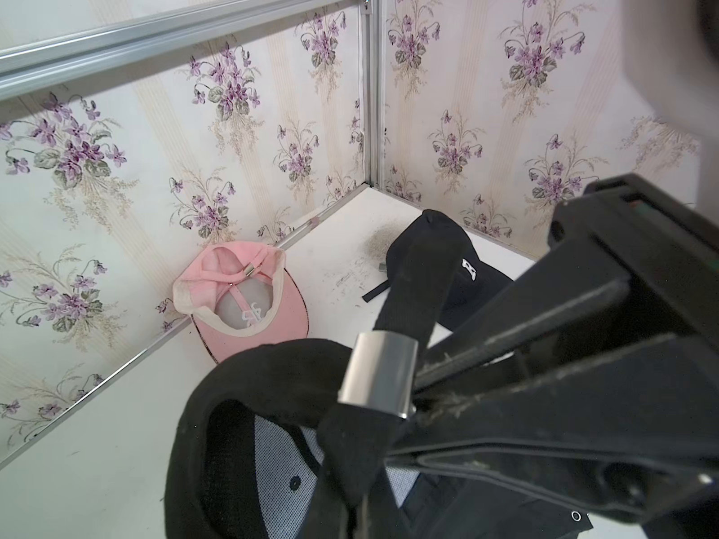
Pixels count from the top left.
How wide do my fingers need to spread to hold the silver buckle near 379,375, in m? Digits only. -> 0.018
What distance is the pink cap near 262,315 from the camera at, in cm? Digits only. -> 54.4
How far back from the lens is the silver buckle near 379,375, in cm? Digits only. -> 7.8
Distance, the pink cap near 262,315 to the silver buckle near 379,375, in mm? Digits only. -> 499
